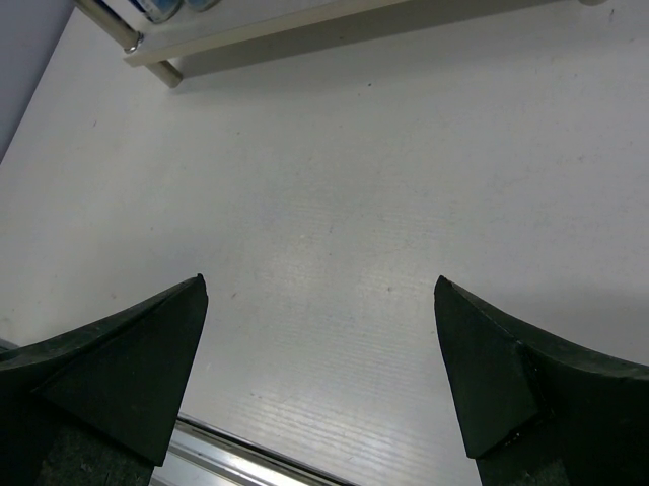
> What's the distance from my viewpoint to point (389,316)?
Its depth is about 296 millimeters.
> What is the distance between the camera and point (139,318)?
I'd say 104 millimeters.
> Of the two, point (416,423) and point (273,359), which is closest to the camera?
Should be point (416,423).
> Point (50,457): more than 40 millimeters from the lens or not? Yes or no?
yes
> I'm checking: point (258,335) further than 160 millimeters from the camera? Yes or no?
yes
